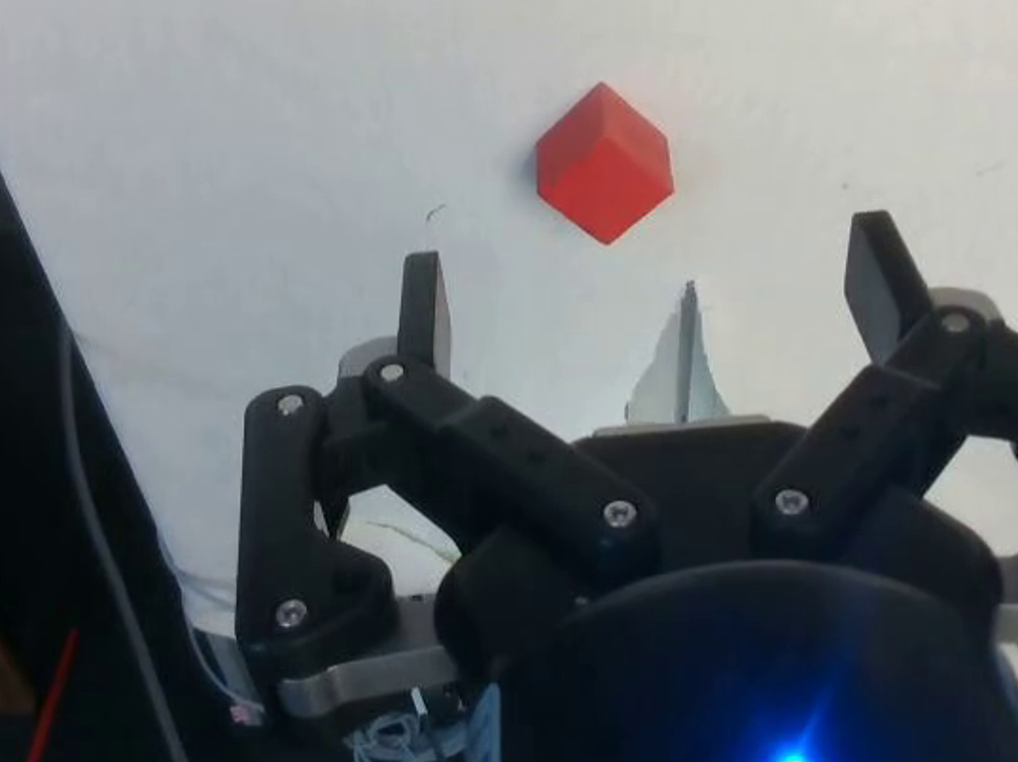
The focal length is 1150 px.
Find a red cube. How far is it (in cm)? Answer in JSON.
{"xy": [602, 157], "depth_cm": 55.6}
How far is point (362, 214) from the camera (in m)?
0.652
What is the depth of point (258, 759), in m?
1.067
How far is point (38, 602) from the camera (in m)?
1.188
